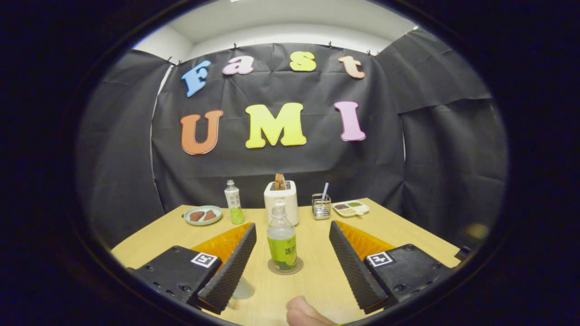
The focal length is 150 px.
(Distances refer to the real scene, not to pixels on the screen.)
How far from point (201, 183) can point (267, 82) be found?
815 mm

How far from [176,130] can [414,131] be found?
5.232ft

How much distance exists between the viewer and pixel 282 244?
0.253 metres

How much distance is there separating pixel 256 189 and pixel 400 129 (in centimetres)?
107.8

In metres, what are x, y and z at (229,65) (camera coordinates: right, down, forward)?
(-0.453, -0.811, 0.705)

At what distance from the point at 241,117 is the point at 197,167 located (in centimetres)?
43.0

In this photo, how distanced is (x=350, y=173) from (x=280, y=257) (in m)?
0.709

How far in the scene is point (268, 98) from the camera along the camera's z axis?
0.775 meters

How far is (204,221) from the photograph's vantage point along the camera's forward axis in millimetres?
491

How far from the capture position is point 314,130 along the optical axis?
808 millimetres

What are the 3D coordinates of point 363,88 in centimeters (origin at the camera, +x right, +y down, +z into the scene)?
(48.5, -61.7, 79.4)

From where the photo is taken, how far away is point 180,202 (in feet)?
2.347

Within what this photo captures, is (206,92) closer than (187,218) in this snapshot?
No

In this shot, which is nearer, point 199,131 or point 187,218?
point 187,218

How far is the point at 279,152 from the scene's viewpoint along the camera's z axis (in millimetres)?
794

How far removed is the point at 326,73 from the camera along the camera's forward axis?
2.598ft

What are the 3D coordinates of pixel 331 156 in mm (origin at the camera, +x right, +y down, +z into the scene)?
(211, -60, 817)

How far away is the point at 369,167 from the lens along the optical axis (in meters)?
0.843

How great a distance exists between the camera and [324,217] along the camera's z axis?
0.589 m

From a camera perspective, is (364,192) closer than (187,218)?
No

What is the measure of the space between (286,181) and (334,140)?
0.386 metres
